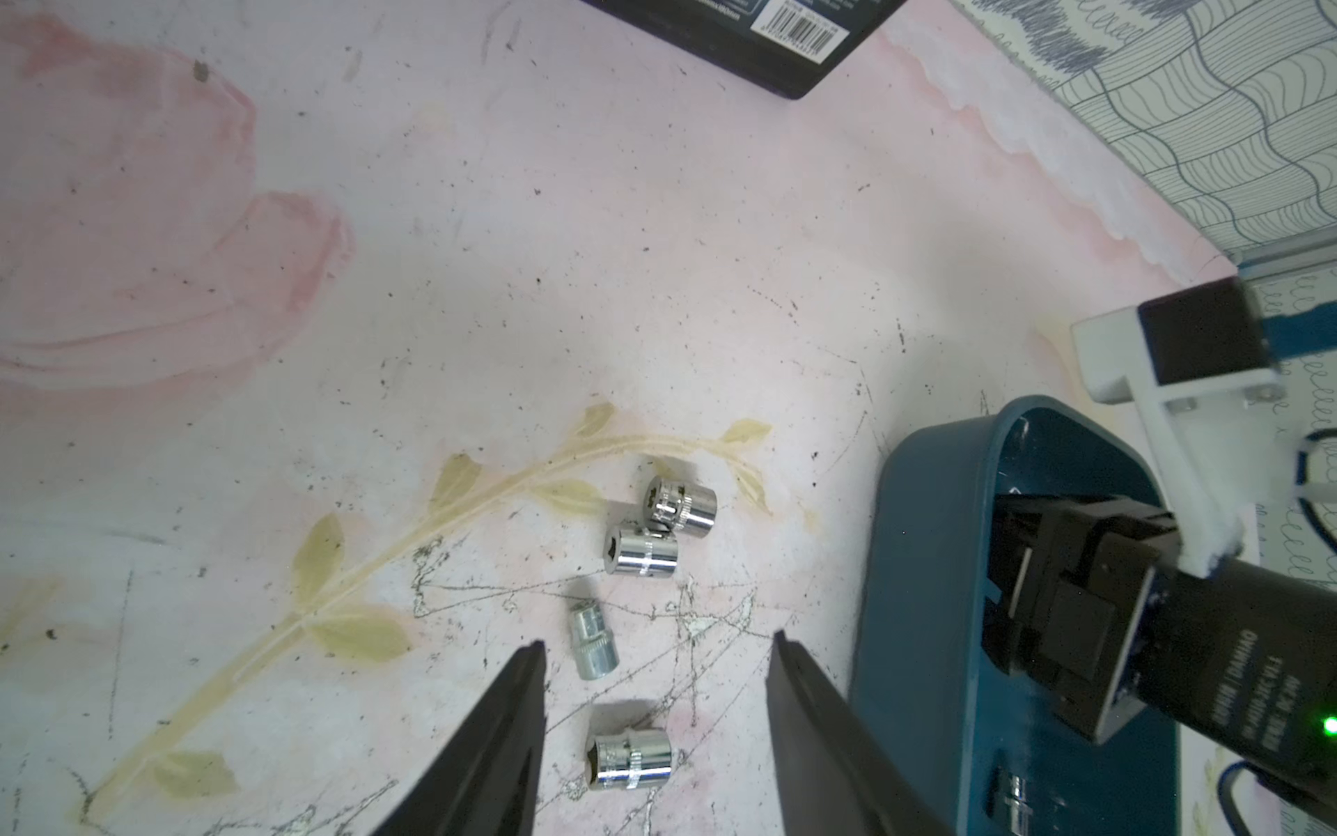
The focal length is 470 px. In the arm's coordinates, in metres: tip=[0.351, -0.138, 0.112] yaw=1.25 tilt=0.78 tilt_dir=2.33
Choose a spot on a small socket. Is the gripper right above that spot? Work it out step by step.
Small socket: pixel (643, 552)
Spot straight below the gripper: (554, 595)
Gap right in the picture ≈ 0.029 m
Gap up in the picture ≈ 0.015 m
Picture right, in the arm's axes = (cos(yaw), sin(yaw)) = (cos(1.25), sin(1.25)) = (0.315, 0.949)
Picture up, in the arm's axes = (-sin(yaw), cos(yaw)) = (-0.949, 0.315)
Move = gap right · picture right + gap up · picture up = 0.029 · (0.315, 0.949) + 0.015 · (-0.949, 0.315) = (-0.005, 0.032) m
New position = tip + move = (0.351, -0.138) + (-0.005, 0.032) = (0.346, -0.106) m
Distance to move = √((-0.005)² + 0.032²) = 0.032 m
Lined up (within 0.02 m)? 0.032 ≥ 0.02, so no
